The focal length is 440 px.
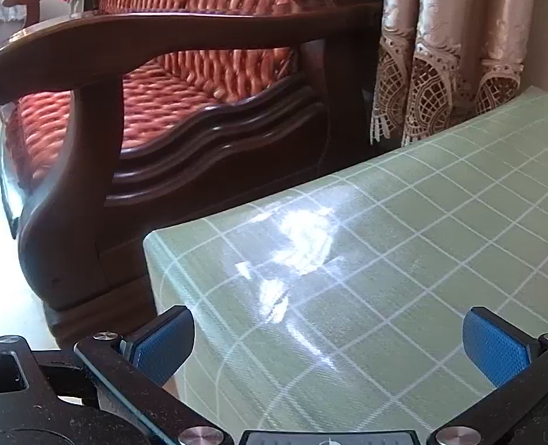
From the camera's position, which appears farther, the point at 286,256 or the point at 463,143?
the point at 463,143

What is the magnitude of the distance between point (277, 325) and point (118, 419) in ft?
0.51

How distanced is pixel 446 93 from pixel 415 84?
0.04m

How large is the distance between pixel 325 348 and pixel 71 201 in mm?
423

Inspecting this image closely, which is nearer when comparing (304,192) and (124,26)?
(304,192)

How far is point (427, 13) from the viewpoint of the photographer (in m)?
0.49

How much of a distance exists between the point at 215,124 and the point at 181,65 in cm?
48.1

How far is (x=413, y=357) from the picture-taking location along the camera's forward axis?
0.20 meters

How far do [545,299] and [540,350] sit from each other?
15.8 cm

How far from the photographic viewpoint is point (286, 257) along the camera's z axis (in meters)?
0.25

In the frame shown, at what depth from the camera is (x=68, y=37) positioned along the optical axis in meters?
0.40

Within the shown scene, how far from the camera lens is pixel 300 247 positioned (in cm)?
26.1

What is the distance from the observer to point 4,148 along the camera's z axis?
2.168 feet

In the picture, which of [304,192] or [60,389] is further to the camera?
[304,192]

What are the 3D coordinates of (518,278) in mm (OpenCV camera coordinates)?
(145, 35, 231)

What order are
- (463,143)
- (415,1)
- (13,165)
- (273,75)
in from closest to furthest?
(463,143) → (415,1) → (13,165) → (273,75)

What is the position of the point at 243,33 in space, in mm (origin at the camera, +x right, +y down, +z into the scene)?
(-42, -231, 503)

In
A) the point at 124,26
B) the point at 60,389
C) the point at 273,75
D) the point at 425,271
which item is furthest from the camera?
the point at 273,75

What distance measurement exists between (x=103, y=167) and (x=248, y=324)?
0.38 m

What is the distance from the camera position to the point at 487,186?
1.010 feet

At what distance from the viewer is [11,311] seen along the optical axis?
0.90 m

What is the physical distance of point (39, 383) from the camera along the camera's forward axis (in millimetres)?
74

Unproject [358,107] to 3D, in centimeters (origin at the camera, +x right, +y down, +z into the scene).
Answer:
(13.3, -18.5, 67.9)
